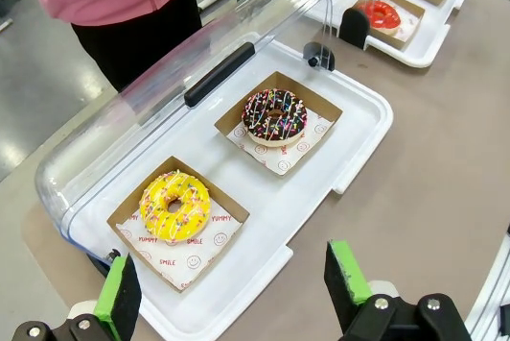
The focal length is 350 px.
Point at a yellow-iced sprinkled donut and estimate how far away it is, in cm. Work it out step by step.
Pixel: (181, 187)
Endpoints: (160, 237), (190, 176)
Size in the image = √((190 − 160)² + (237 − 176)²) = 68 px
Physical size ≈ 8.9 cm
Depth = focal length × physical size ÷ size in the image = 350 × 8.9 ÷ 68 = 45.8 cm
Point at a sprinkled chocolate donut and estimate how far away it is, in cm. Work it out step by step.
Pixel: (273, 116)
Endpoints: (242, 117), (306, 117)
Size in the image = 306 − 242 = 64 px
Physical size ≈ 9.2 cm
Depth = focal length × physical size ÷ size in the image = 350 × 9.2 ÷ 64 = 50.3 cm
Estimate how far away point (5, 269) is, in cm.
132.6
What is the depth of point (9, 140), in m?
1.773
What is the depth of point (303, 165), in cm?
48.0
